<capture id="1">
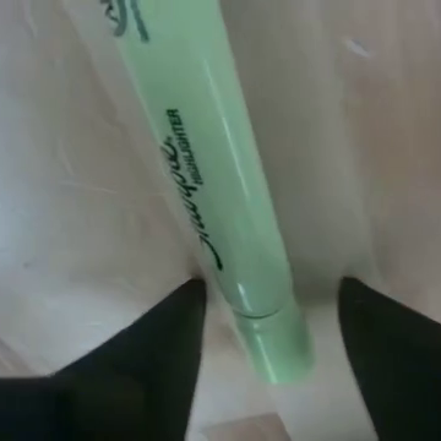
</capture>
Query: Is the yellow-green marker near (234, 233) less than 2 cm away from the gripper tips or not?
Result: No.
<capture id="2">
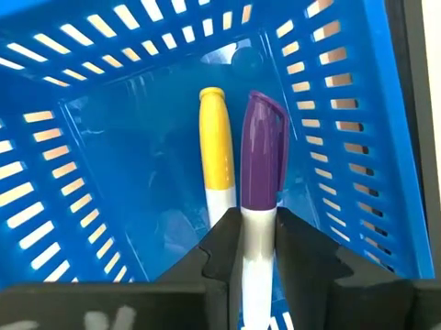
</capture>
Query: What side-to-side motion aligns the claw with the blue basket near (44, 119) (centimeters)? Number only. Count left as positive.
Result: +7.9
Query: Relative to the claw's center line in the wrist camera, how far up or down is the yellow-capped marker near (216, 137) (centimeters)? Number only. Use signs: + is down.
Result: -2.6
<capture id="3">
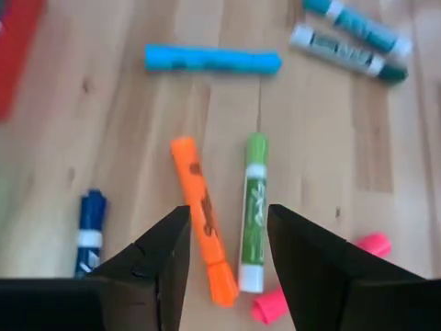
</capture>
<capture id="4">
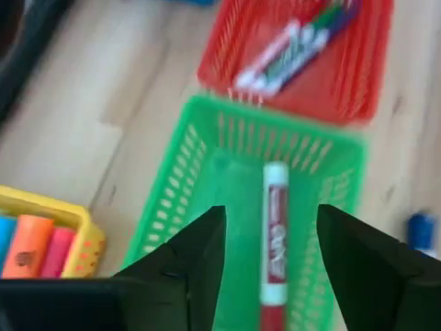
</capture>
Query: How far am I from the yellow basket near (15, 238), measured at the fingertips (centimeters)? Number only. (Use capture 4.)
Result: 17.1
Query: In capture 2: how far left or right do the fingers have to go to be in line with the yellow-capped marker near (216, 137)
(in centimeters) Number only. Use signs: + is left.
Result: +1.5
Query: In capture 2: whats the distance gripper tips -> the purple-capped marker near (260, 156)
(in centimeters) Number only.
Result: 2.5
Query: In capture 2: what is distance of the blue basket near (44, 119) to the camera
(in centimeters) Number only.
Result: 11.0
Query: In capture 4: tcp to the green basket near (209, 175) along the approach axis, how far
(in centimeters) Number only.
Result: 11.5
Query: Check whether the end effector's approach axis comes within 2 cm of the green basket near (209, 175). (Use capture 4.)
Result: No.
